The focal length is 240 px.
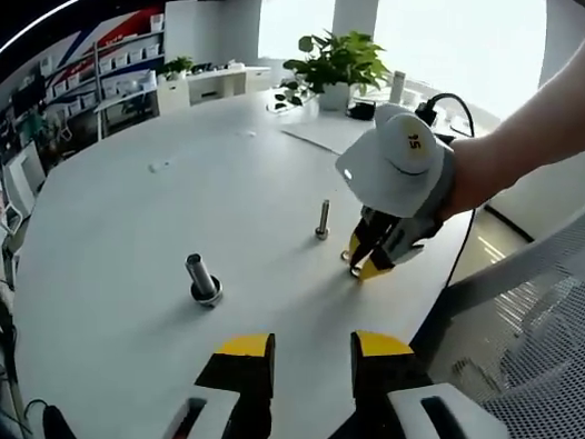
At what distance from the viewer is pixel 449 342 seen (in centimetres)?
23.4

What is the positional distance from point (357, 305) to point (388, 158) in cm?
18.5

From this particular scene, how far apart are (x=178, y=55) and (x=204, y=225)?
574.3 centimetres

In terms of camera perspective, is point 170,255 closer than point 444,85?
Yes

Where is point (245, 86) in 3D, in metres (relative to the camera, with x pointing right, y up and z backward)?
(-0.703, 1.910, -2.942)

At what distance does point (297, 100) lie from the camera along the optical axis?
75.4 centimetres

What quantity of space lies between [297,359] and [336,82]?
89.1 centimetres

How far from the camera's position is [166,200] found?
39.7cm

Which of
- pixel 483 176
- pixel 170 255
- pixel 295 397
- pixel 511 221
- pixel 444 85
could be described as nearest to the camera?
pixel 483 176

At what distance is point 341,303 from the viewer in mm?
254

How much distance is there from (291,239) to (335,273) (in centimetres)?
8.1

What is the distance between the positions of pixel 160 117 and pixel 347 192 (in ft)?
3.103

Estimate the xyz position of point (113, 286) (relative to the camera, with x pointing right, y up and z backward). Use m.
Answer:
(-0.254, -0.089, -0.251)

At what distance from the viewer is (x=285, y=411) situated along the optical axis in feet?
0.530

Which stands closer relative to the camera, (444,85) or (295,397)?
(295,397)

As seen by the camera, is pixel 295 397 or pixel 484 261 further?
pixel 484 261

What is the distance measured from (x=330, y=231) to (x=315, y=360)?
0.191 metres

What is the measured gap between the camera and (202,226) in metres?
0.348

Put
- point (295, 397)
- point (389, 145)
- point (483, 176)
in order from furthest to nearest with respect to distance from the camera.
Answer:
point (295, 397), point (483, 176), point (389, 145)

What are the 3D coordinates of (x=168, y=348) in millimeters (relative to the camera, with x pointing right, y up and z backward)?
(-138, -136, -201)

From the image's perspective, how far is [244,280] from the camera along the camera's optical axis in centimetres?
27.6

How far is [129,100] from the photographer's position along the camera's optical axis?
3085mm

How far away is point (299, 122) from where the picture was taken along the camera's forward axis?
73.4 cm
